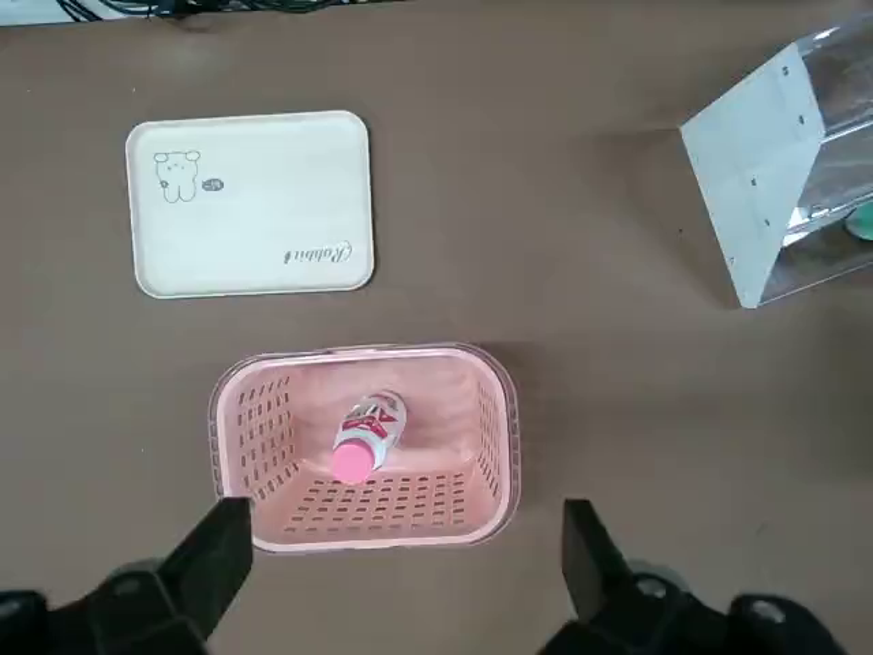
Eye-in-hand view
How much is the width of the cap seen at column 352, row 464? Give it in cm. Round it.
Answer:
Somewhere near 4 centimetres.
